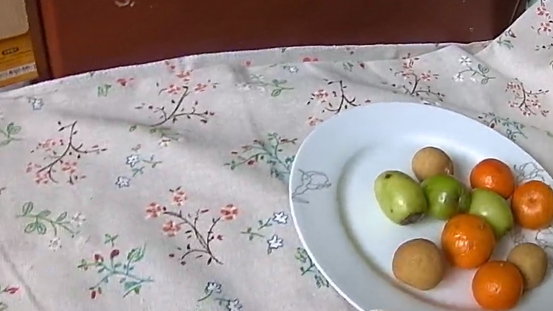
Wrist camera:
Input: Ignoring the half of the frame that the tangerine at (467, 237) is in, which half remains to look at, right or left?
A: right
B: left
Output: B: left
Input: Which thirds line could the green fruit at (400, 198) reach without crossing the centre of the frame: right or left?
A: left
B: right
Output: B: right
